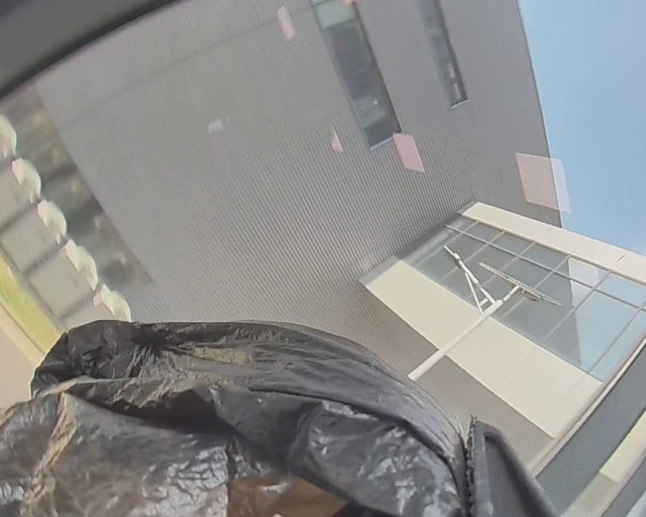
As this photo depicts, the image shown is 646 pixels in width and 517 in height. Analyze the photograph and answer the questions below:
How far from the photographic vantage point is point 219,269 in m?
0.53

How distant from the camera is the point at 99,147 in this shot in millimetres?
414

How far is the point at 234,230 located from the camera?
51.6 centimetres

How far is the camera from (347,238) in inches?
23.14

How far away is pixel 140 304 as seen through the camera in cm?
50.1
